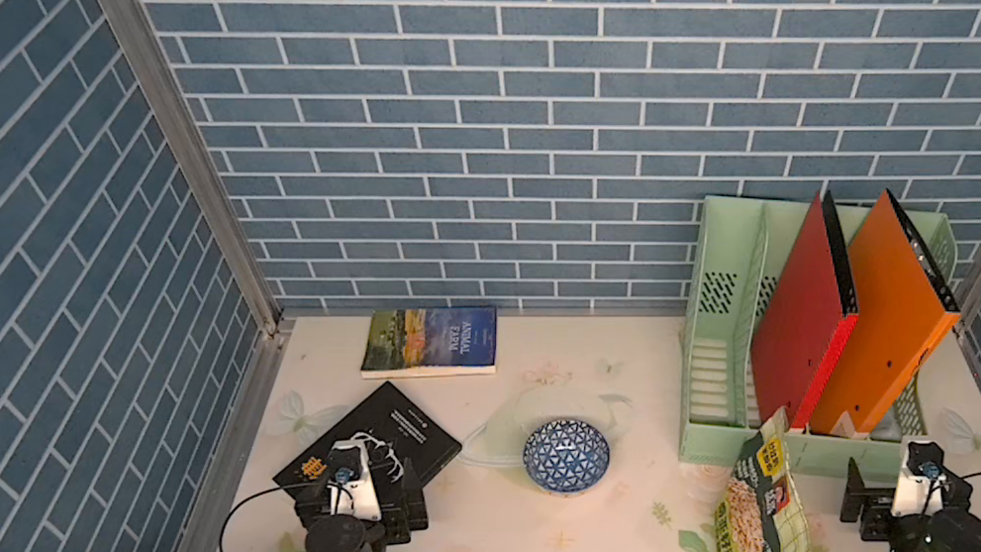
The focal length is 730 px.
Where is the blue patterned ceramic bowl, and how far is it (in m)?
(565, 456), 1.035 m
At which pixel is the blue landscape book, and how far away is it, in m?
(403, 342), 1.179 m
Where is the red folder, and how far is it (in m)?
(811, 305), 0.813 m
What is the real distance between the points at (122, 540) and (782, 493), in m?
0.781
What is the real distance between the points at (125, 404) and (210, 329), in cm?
23.5
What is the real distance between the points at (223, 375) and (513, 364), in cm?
45.2
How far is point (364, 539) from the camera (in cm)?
70.7
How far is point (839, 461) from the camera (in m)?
1.002
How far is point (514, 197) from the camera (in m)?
1.092
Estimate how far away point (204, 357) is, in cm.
106.8
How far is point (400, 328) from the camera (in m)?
1.199
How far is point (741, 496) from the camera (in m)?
0.883
